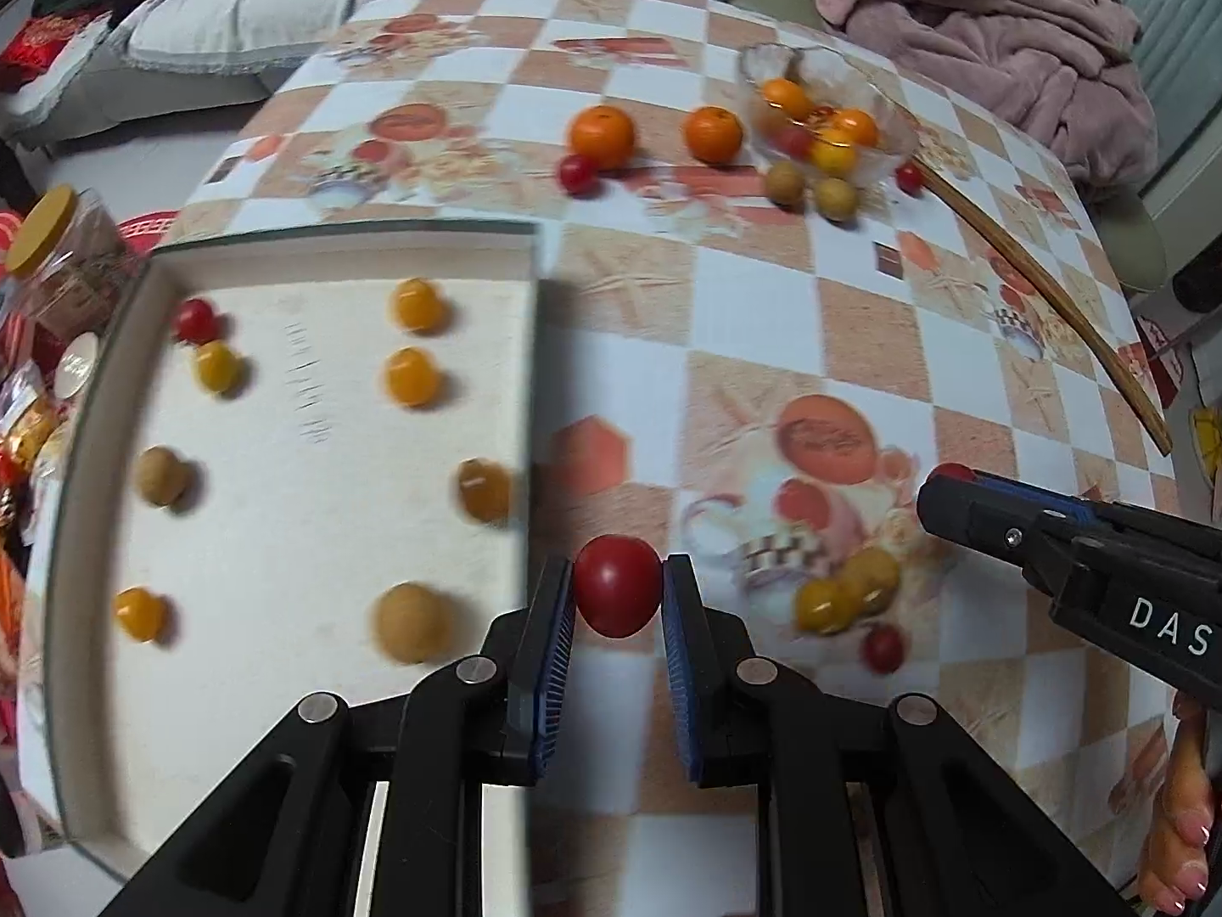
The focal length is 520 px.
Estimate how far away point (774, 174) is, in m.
0.26
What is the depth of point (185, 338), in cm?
17.8
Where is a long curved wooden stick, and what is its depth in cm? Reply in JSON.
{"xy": [936, 182], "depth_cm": 30.5}
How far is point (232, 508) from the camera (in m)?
0.17
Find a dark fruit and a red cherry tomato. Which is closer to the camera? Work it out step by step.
Dark fruit: pixel (578, 175), depth ~ 24.2 cm
Red cherry tomato: pixel (615, 577), depth ~ 10.9 cm
Depths: 10.9 < 24.2
Closer: red cherry tomato
